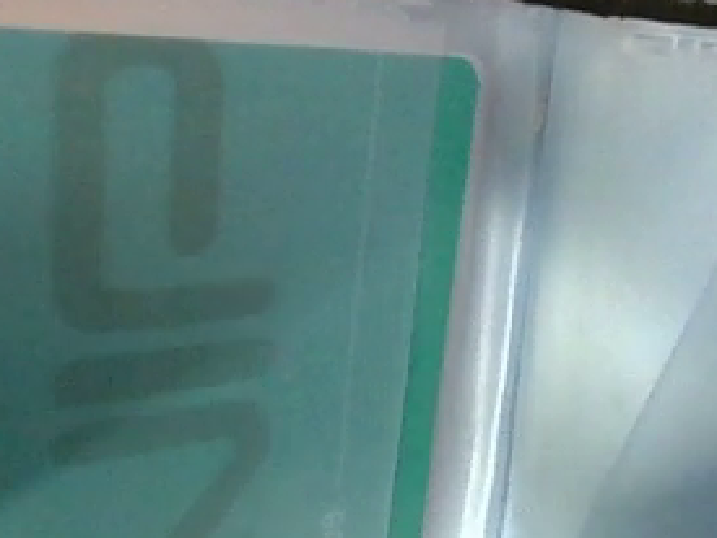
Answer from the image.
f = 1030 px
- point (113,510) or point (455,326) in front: point (113,510)
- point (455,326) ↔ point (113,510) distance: 4.0 cm
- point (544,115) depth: 10.0 cm
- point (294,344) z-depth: 9.4 cm
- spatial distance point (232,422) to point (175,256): 1.7 cm
